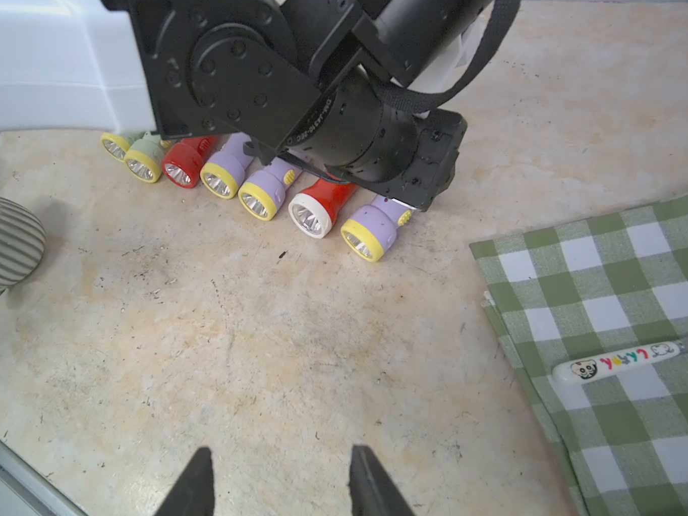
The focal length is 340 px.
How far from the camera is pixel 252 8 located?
0.392 feet

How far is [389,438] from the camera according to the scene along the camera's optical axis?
0.893ft

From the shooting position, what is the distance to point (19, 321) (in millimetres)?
332

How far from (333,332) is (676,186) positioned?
0.311m

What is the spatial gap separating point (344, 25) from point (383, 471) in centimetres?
15.2

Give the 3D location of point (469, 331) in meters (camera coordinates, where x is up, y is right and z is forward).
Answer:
(-0.057, 0.099, 0.301)

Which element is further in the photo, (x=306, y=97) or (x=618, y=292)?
(x=618, y=292)

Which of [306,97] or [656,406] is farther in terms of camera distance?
[656,406]

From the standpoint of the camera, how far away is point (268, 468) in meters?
0.267

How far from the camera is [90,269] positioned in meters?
0.353

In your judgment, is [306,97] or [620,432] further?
[620,432]

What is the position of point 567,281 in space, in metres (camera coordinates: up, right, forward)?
(-0.017, 0.169, 0.299)

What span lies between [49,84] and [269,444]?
267 millimetres

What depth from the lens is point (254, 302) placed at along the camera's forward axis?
1.065 feet

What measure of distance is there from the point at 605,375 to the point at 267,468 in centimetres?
25.2

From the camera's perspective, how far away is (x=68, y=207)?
1.293 feet

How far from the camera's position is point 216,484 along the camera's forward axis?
26.3 centimetres
